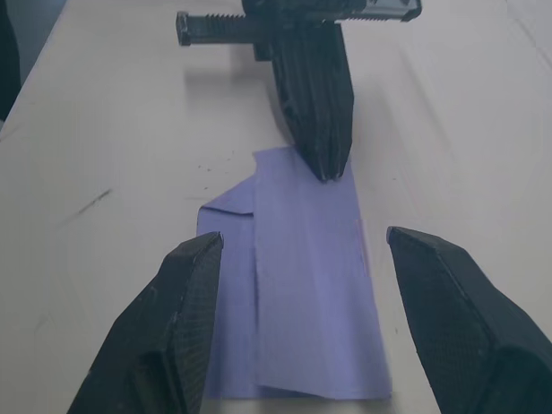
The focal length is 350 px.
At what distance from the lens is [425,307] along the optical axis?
78mm

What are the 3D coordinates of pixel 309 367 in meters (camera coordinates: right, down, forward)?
(0.012, 0.055, 0.121)

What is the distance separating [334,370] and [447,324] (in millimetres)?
65

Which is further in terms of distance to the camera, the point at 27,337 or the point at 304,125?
the point at 304,125

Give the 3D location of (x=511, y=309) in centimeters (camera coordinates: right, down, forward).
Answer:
(4.2, 1.8, 6.2)

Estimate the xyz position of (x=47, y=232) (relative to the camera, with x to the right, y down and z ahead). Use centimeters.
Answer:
(-8.3, 0.9, 12.8)

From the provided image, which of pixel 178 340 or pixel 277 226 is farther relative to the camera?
pixel 277 226

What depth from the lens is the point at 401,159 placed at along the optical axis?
7.12 inches

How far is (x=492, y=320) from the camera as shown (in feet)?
0.198

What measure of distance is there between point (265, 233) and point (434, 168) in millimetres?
98

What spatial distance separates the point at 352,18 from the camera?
6.39 inches

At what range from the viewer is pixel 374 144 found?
0.184 metres

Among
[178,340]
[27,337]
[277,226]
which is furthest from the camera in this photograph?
[277,226]

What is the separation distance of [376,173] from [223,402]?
0.120 metres

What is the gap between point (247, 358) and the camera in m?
0.120

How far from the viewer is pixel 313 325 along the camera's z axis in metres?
0.129

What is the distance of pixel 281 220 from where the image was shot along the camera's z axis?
0.150 metres

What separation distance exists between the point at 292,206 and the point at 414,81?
0.129 meters

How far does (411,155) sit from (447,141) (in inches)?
1.19

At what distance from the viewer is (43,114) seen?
0.153 m

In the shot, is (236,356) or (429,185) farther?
(429,185)

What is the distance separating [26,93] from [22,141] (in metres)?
0.027

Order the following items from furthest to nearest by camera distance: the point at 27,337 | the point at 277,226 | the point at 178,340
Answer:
the point at 277,226 → the point at 27,337 → the point at 178,340
